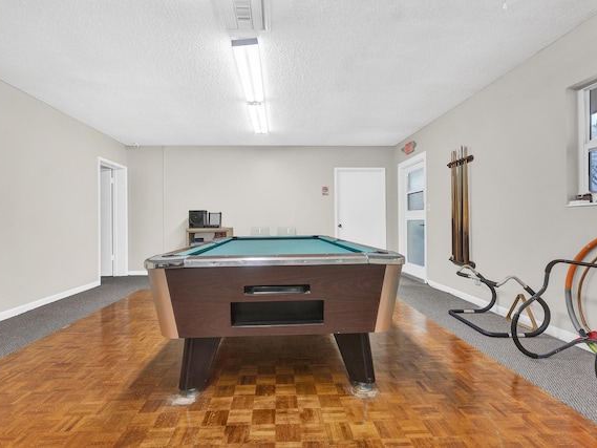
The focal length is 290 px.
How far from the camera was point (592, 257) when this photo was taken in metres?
2.22

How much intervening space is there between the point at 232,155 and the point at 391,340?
4.32 metres

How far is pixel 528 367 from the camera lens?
197 centimetres

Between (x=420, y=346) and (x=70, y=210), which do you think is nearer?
(x=420, y=346)

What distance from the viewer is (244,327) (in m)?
1.50

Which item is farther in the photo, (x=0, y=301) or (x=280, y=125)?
(x=280, y=125)

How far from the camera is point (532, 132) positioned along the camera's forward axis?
8.91 feet

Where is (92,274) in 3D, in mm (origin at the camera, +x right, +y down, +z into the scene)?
(-3139, 768, 4370)

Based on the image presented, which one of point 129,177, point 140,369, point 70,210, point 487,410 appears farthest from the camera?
point 129,177

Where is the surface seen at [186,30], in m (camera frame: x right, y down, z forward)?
(-0.85, -1.46, 2.20)

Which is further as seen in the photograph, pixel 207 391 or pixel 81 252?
pixel 81 252

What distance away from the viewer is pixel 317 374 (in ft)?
6.16

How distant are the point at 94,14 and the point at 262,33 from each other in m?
1.17

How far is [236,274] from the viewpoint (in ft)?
4.77

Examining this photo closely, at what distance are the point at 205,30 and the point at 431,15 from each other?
165 cm

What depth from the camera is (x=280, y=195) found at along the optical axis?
5612 millimetres

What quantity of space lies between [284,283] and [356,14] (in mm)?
1921

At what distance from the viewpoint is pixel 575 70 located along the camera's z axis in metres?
2.34

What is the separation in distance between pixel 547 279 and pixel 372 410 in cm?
169

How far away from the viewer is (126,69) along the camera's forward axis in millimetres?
2714

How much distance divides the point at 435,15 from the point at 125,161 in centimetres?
525

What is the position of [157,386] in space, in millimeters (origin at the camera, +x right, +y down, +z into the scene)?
(-833, 962, 1710)

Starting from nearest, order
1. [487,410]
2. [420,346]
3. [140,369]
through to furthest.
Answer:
[487,410] → [140,369] → [420,346]
